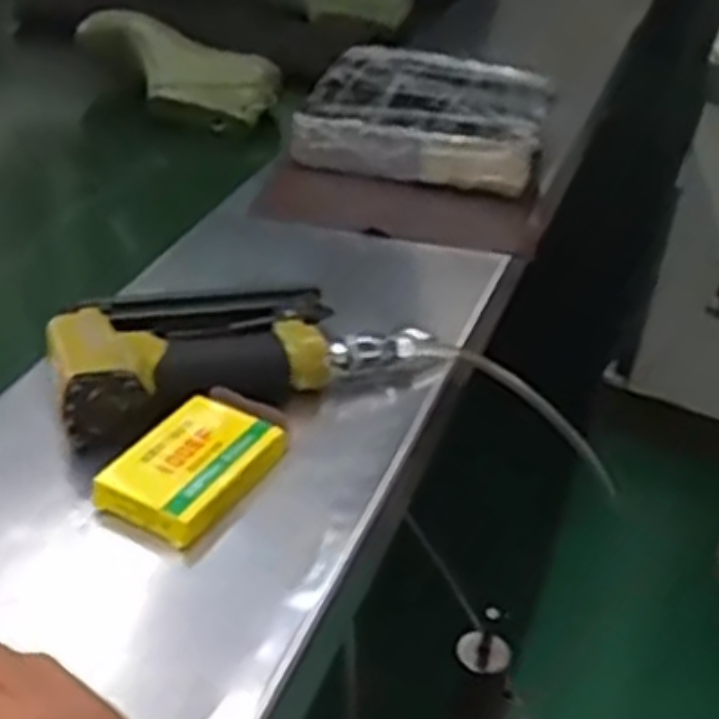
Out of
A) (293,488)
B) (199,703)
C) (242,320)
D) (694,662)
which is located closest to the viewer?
(199,703)

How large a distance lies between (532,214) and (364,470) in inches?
16.59

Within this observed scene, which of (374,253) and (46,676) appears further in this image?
(374,253)

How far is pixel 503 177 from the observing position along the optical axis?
99.0 centimetres

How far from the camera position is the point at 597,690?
155.0 cm

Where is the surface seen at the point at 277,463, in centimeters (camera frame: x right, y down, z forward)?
(-4.8, 6.0, 63.5)

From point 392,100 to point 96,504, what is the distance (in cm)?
58.7

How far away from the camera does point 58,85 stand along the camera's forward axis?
186.8 cm

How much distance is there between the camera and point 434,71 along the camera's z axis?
1.130 meters

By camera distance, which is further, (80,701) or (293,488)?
(293,488)

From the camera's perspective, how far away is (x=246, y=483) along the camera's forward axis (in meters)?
0.609

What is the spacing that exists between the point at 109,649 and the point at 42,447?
16.1cm

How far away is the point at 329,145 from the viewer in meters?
1.018

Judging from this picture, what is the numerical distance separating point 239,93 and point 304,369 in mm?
598

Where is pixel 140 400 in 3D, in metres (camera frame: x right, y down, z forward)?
(-0.128, 0.024, 0.636)

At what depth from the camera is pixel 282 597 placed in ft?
1.844

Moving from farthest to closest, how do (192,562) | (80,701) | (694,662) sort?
(694,662), (192,562), (80,701)

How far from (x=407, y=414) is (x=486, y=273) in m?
0.248

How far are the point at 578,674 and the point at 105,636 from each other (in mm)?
1158

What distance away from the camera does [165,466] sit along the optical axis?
1.960 ft

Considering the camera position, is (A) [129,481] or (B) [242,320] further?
(B) [242,320]

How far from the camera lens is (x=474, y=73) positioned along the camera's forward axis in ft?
3.782

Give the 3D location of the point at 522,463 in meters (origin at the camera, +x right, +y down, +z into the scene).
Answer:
(0.203, 0.131, 1.386)
